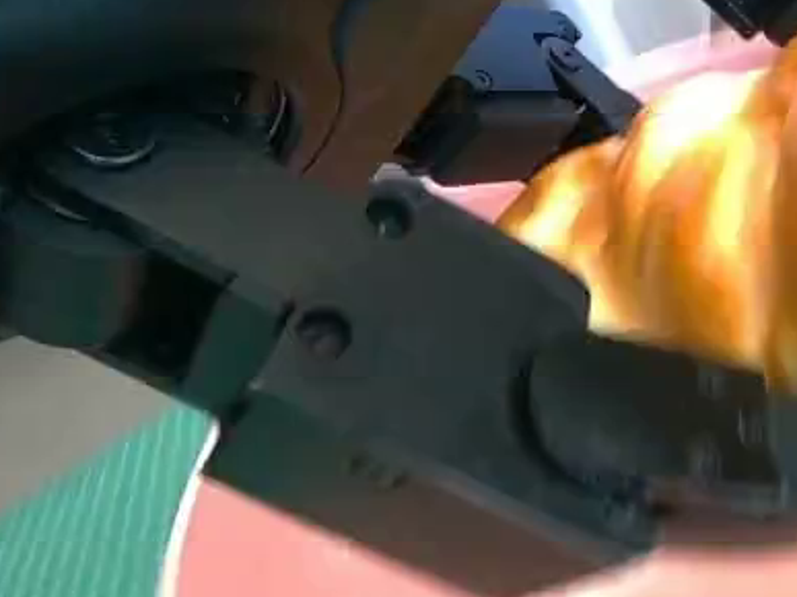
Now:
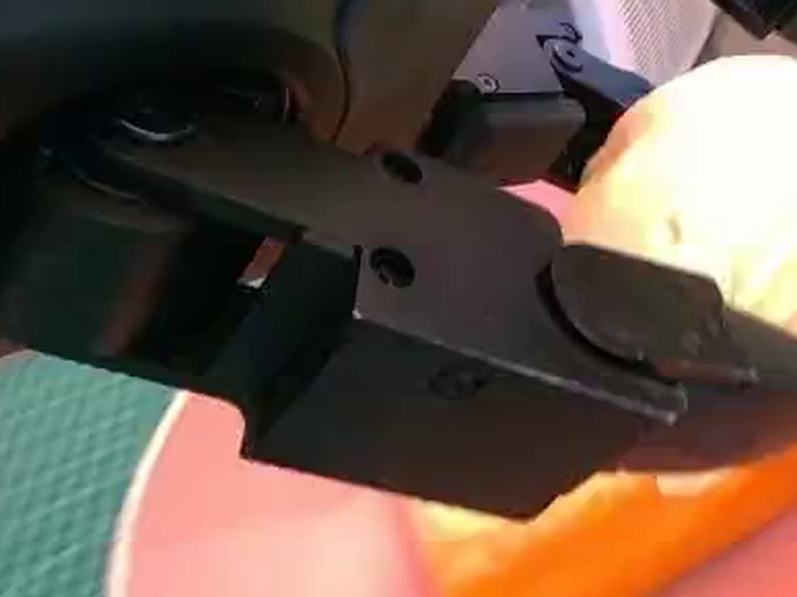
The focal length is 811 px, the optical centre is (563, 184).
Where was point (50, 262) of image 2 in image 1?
on the gripper
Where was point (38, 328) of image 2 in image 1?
on the gripper
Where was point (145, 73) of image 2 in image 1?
on the gripper
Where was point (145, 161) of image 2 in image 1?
on the gripper
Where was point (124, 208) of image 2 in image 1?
on the gripper
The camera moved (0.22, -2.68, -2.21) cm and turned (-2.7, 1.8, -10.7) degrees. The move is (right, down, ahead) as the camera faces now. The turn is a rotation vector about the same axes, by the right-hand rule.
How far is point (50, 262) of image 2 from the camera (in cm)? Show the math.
Match in image 1: it moves with the camera, so can't triangulate
Depth by eye: about 5.8 cm
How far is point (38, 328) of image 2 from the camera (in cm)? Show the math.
Match in image 1: it moves with the camera, so can't triangulate
Depth by eye: about 6.2 cm
